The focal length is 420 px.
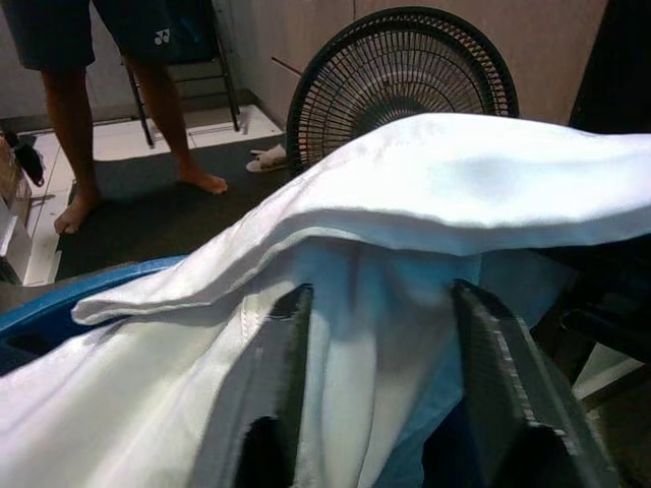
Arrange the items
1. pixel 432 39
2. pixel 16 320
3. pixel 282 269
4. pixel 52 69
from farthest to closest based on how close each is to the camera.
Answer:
pixel 52 69 → pixel 432 39 → pixel 16 320 → pixel 282 269

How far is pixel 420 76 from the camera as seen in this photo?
21.97 inches

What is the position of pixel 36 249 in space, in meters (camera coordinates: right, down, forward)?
(-0.795, 0.016, 1.124)

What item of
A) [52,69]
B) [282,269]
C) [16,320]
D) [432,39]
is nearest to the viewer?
[282,269]

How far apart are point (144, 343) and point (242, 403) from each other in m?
0.07

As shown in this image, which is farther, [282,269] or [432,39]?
[432,39]

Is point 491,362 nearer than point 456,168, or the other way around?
point 491,362

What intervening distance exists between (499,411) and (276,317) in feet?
0.16

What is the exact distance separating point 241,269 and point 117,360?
4.7 centimetres

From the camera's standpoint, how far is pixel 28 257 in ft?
3.60

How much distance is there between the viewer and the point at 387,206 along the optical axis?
3.88 inches

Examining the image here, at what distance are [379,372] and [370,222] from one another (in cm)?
5.4

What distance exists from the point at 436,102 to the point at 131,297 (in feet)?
1.74

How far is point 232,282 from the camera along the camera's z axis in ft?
0.39

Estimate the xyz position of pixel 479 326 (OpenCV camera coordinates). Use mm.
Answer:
(32, 18, 90)

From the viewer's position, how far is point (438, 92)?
0.57 meters

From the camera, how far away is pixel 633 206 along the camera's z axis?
101 mm

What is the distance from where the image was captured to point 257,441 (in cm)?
7.0

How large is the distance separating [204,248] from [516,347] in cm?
9.9

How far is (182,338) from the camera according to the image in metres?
0.12

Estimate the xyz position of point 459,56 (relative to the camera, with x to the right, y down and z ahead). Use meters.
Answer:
(0.172, -0.250, 0.556)

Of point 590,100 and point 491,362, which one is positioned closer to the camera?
point 491,362

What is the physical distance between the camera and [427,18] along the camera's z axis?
538 mm
